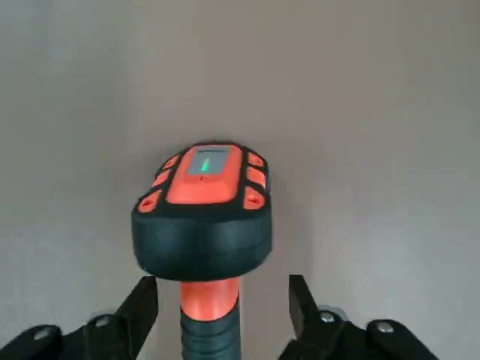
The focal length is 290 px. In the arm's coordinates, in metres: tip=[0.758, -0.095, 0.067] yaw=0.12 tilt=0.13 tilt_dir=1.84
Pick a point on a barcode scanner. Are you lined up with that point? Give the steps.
Barcode scanner: pixel (204, 217)
Spot straight below the gripper: (225, 283)
Error right in the picture ≈ -0.006 m
Error up in the picture ≈ 0.039 m
Picture right, in the arm's axes = (cos(yaw), sin(yaw)) = (cos(0.12), sin(0.12)) = (0.993, 0.120)
Picture up, in the arm's axes = (-sin(yaw), cos(yaw)) = (-0.120, 0.993)
Move = error right × picture right + error up × picture up = -0.006 × (0.993, 0.120) + 0.039 × (-0.120, 0.993) = (-0.011, 0.038) m
Target = tip + move = (0.758, -0.095) + (-0.011, 0.038) = (0.747, -0.057) m
Length of the move = √((-0.011)² + 0.038²) = 0.040 m
Lined up (within 0.02 m)? 0.040 ≥ 0.02, so no
